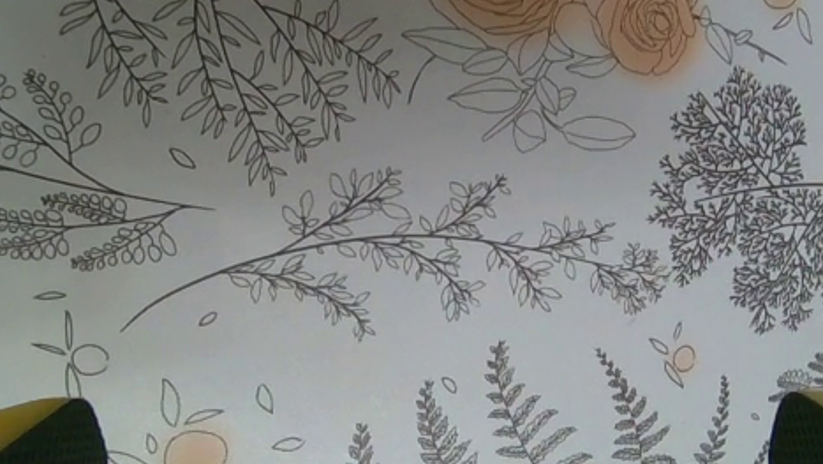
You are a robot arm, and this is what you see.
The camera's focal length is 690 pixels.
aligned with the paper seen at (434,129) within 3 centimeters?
Yes
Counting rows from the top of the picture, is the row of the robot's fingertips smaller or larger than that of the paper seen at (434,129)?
Larger
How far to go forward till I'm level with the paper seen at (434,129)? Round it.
~7 centimeters
